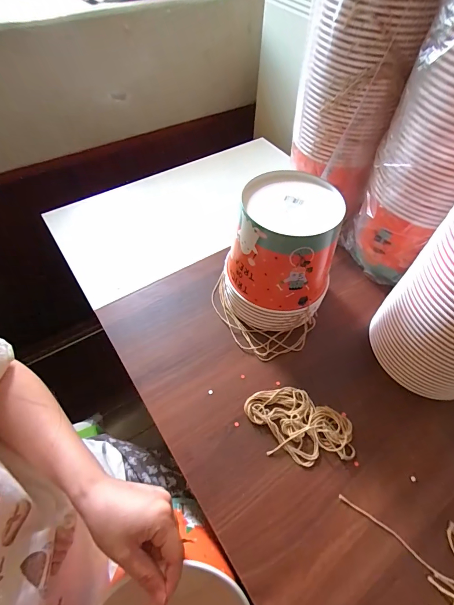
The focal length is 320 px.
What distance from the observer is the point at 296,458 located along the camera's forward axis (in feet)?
1.31

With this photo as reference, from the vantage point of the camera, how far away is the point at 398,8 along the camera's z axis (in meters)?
0.39

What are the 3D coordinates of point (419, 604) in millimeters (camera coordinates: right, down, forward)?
(195, 306, 326)

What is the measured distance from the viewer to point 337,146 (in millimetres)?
513

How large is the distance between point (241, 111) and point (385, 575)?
1.17m

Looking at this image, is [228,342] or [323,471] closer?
[323,471]

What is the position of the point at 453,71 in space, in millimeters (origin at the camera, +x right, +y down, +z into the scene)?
(236, -242, 337)

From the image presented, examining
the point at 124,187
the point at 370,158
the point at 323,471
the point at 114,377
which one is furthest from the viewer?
the point at 114,377

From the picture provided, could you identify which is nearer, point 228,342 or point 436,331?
point 436,331

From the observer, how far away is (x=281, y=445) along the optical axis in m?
0.41

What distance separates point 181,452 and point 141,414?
106.4cm

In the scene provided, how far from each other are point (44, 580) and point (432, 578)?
1.277 ft

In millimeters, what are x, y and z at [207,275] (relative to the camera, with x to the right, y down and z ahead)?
(-35, -48, 562)

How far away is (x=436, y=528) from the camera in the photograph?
0.36 metres

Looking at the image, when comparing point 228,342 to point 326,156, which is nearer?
point 228,342

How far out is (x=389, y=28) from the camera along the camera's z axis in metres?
0.41

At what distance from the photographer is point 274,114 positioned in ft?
3.68

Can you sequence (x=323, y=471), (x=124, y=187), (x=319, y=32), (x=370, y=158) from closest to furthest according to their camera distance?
(x=323, y=471) < (x=319, y=32) < (x=370, y=158) < (x=124, y=187)

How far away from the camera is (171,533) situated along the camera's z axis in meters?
0.29

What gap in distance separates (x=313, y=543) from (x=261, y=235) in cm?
35.1

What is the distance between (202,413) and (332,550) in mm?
207

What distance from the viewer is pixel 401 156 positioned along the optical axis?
42.7cm

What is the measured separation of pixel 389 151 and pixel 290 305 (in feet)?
0.83
